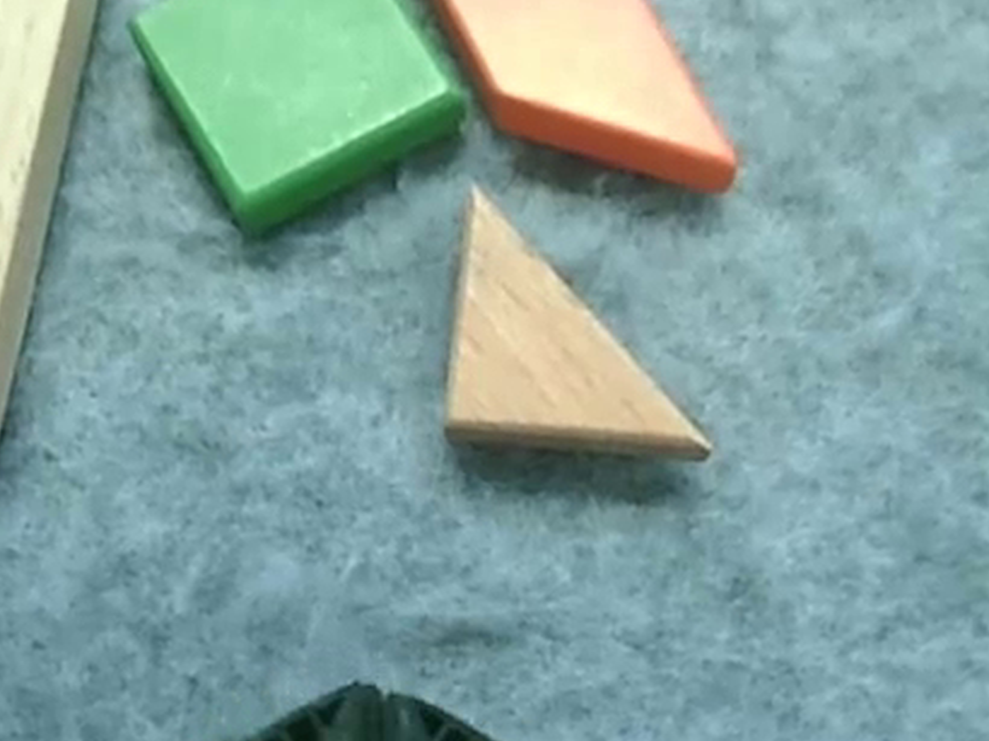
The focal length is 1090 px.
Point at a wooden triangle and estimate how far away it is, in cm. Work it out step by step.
Position in the image: (539, 363)
Endpoints: (460, 440), (595, 316)
Span in the image = sqrt((595 - 460)^2 + (440 - 316)^2) = 183 px
True span ≈ 2.5 cm
Depth = focal length * true span / span in the image = 1090 * 2.5 / 183 = 14.9 cm
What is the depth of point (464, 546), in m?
0.149
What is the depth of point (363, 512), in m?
0.150
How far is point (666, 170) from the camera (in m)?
0.154
